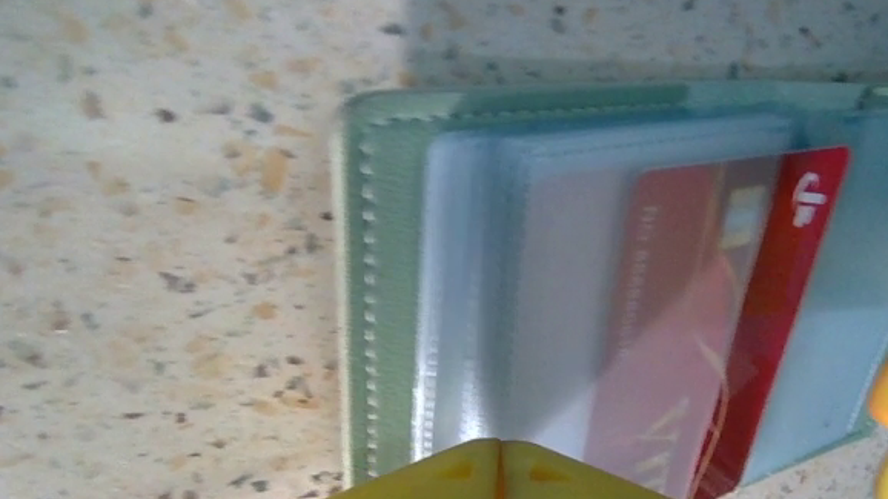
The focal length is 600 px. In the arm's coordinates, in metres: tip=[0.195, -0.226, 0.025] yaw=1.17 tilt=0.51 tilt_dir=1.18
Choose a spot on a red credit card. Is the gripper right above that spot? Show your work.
Red credit card: at (762, 356)
Going straight down, the gripper lands at: (454, 409)
Gap right in the image ≈ 0.063 m
Gap up in the image ≈ -0.003 m
Image right, in the arm's axes = (cos(yaw), sin(yaw)) = (cos(1.17), sin(1.17)) = (0.390, 0.921)
Image up, in the arm's axes = (-sin(yaw), cos(yaw)) = (-0.921, 0.390)
Move = gap right × image right + gap up × image up = 0.063 × (0.390, 0.921) + (-0.003) × (-0.921, 0.390) = (0.027, 0.057) m
Goal = tip + move = (0.195, -0.226) + (0.027, 0.057) = (0.222, -0.169) m
Distance to move = √(0.027² + 0.057²) = 0.063 m
Lined up (within 0.02 m)? 0.063 ≥ 0.02, so no
